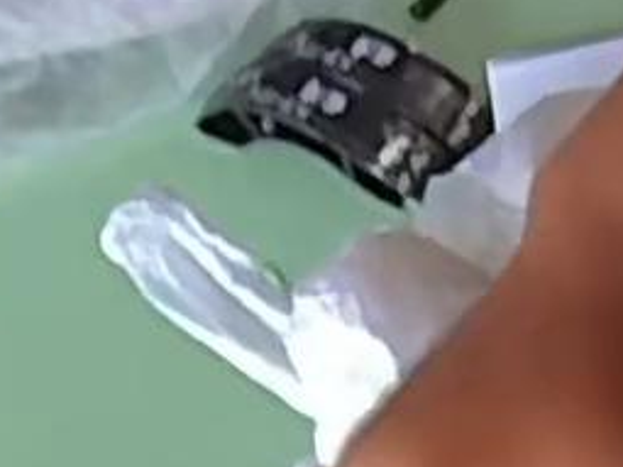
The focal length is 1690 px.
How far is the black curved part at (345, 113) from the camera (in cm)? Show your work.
Opposite edges: (246, 64), (474, 150)
Real size ≈ 13.7 cm
Size in the image = √((474 − 246)² + (150 − 64)²) = 244 px
Depth = focal length × real size / size in the image = 1690 × 13.7 / 244 = 94.9 cm
